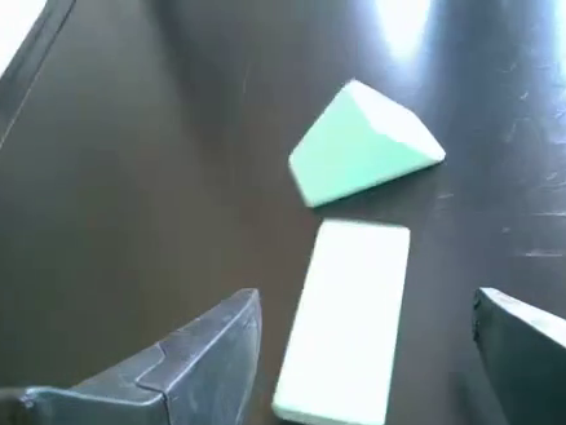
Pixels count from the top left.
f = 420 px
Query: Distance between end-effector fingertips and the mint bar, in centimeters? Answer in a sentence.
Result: The fingertips are 1.7 cm from the mint bar.
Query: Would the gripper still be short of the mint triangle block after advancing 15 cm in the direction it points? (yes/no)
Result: No
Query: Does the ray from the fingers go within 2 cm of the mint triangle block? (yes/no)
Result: No
